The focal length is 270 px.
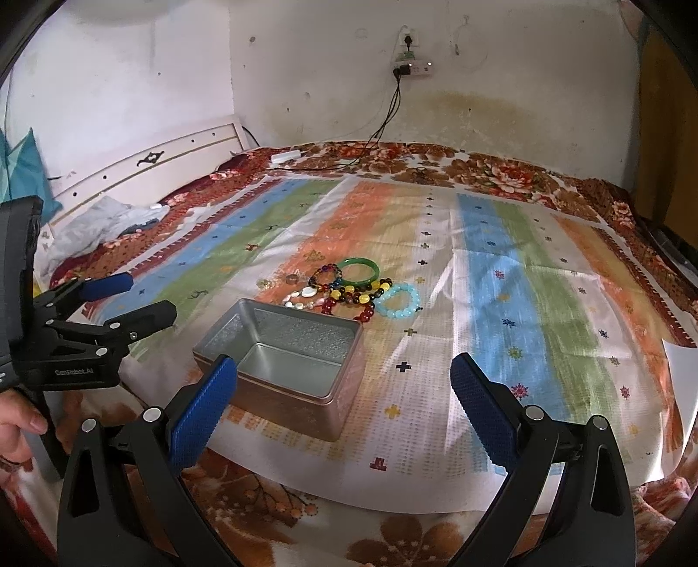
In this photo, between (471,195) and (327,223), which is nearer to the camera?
(327,223)

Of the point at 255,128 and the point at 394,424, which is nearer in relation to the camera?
the point at 394,424

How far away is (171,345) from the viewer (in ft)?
0.985

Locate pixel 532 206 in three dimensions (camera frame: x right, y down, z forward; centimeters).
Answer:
(61.6, -26.4, 71.2)

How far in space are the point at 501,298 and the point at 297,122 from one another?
1257mm

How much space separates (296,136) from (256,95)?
0.358 meters

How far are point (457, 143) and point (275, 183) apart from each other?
0.780m

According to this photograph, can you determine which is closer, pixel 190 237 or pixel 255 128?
pixel 190 237

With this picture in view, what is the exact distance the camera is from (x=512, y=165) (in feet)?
2.798

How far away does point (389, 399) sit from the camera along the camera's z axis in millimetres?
241

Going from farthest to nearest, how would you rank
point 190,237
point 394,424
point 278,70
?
1. point 278,70
2. point 190,237
3. point 394,424

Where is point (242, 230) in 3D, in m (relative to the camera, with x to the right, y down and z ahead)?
(-0.245, -0.129, 0.584)

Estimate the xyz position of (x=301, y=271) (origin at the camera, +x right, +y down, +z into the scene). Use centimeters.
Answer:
(-7.7, -2.5, 44.6)

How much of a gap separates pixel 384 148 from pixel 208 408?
1.202 meters

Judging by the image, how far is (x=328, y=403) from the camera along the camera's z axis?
0.574ft

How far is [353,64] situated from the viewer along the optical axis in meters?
0.899

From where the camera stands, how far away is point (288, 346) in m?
0.294

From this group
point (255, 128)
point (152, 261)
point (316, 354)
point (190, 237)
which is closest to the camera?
point (316, 354)

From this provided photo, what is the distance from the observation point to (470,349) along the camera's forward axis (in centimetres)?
29.2

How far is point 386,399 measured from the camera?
0.794ft

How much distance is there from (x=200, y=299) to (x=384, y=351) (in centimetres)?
29.3

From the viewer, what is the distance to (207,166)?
1078 mm

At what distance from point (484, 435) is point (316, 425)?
0.155 metres
